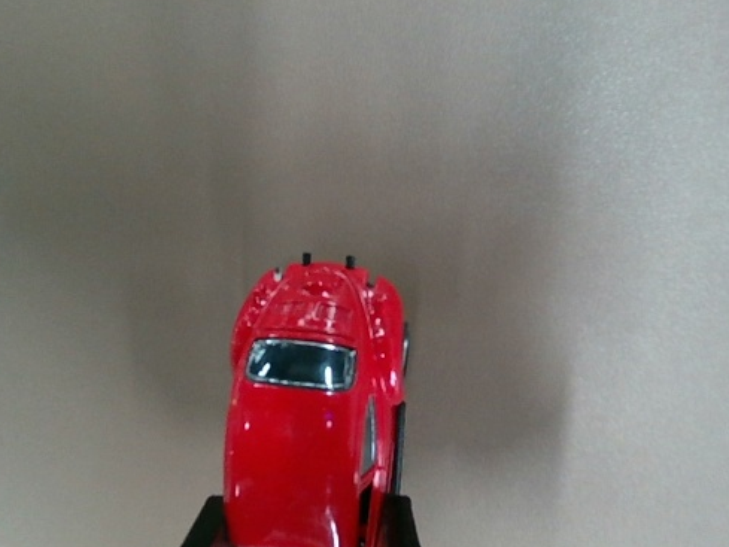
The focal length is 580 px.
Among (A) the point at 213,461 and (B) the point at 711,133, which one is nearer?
(B) the point at 711,133

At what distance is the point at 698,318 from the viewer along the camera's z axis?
0.469 ft

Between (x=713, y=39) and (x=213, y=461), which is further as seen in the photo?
(x=213, y=461)

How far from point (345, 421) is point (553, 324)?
62 mm

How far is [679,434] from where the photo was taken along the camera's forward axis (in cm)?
14.9

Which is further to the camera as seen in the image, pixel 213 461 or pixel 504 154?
pixel 213 461

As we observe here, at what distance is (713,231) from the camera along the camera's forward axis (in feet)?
0.455

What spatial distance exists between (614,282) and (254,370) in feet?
0.299

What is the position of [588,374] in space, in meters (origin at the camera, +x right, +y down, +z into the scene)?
(0.058, 0.027, 0.152)

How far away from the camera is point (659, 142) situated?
138mm

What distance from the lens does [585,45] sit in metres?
0.138

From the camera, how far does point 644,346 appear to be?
0.147m

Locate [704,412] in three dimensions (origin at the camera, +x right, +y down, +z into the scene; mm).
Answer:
(86, 35, 147)

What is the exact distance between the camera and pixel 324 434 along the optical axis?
125 millimetres

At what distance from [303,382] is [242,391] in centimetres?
1.4

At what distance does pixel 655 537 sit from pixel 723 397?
4.4cm

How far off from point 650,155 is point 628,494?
0.292 ft

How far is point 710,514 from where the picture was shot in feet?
0.496

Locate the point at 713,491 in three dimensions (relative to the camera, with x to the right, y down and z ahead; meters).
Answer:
(0.091, 0.057, 0.150)

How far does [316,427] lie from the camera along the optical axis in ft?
0.411

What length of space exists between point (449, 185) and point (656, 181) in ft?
0.159
